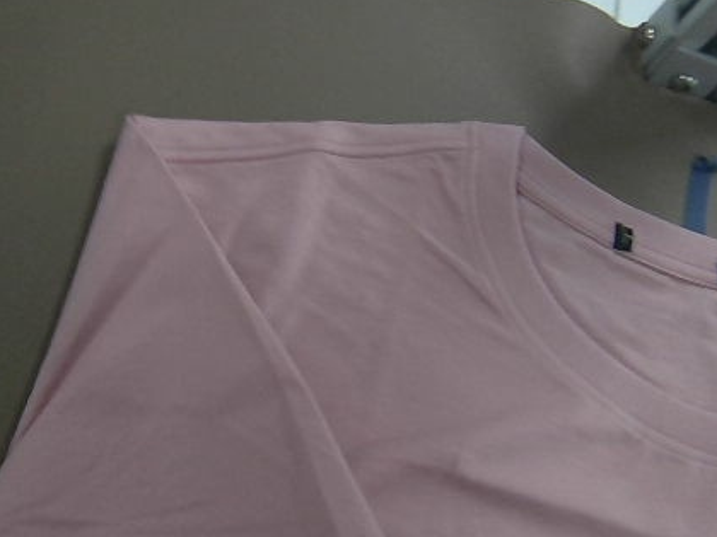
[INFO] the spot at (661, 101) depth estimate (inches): 13.7
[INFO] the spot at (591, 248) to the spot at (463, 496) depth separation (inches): 2.1
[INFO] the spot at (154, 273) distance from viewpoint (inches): 10.1
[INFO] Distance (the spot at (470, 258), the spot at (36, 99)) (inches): 6.5
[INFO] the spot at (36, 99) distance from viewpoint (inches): 10.8
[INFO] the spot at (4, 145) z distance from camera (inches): 10.4
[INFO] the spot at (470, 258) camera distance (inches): 11.6
